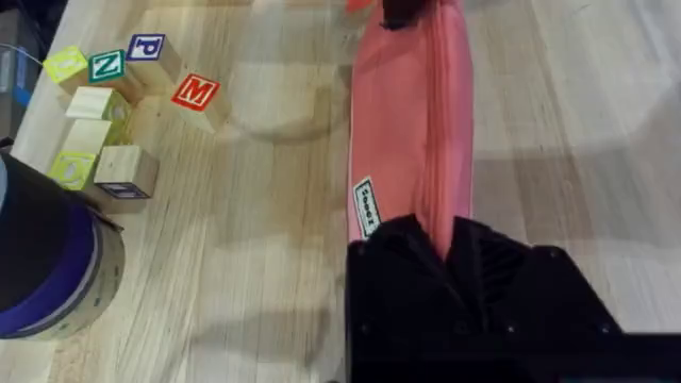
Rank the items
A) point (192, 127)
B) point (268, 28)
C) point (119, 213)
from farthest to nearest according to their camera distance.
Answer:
point (268, 28) → point (192, 127) → point (119, 213)

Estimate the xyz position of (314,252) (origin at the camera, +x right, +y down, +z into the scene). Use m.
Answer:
(-0.016, 0.041, 0.273)

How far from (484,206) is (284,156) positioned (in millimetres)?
155

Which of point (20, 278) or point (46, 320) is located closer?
point (20, 278)

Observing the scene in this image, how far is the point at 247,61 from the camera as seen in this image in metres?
0.348

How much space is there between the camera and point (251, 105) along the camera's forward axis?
0.327 metres

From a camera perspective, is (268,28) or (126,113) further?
(268,28)

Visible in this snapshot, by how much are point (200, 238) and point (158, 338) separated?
0.071 meters

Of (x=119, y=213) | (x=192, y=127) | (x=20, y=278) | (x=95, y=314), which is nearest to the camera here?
(x=20, y=278)

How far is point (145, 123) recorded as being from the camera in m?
0.328

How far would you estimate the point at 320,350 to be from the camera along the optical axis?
0.813 feet

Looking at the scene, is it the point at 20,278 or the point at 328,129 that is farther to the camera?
the point at 328,129

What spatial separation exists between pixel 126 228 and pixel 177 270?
0.182 ft

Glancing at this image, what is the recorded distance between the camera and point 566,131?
0.980 feet

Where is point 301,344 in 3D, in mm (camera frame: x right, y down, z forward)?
(-23, 96, 250)

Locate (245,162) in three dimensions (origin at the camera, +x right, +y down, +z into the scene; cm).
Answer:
(-7.3, -2.6, 30.6)

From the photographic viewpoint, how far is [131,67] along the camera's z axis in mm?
319

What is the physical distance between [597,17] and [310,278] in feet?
1.104

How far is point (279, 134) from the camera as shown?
314 mm

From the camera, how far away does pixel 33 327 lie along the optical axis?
0.769ft

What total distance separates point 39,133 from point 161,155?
11.4cm

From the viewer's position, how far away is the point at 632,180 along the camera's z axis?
27.9cm

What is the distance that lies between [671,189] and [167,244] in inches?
14.32
